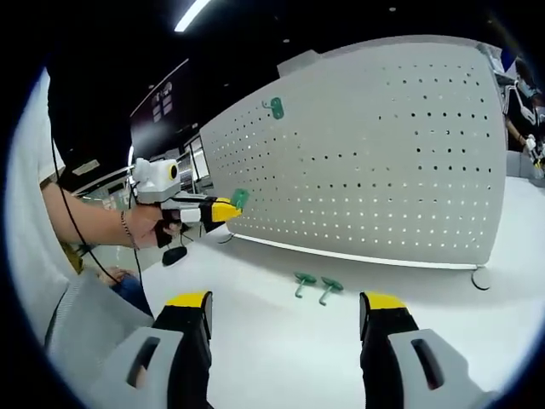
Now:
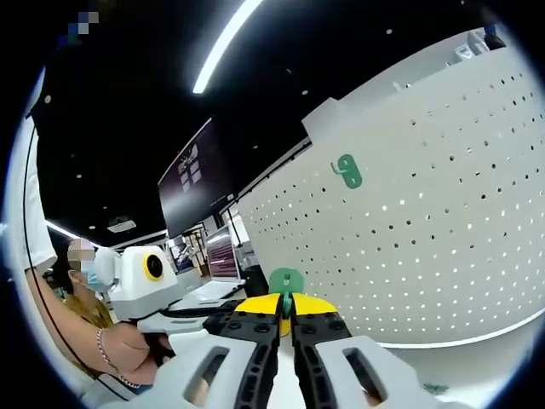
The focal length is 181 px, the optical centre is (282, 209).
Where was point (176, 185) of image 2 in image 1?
[148, 116]
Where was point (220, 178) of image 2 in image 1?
[188, 111]
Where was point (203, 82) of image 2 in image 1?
[186, 21]
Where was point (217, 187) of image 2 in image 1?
[185, 118]
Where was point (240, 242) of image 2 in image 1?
[199, 177]
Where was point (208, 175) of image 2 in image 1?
[178, 108]
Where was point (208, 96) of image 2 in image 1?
[191, 34]
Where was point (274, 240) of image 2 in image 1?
[224, 157]
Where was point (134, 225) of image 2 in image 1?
[97, 164]
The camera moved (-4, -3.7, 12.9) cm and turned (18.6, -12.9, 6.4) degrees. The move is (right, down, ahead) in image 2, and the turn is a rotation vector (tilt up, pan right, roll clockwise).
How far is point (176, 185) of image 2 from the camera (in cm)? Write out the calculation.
Match in image 1: (148, 116)
Lens distortion: too large to triangulate
Depth ≈ 78.4 cm
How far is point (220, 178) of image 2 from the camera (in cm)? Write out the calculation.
Match in image 1: (188, 111)
Lens distortion: too large to triangulate
Depth ≈ 61.0 cm
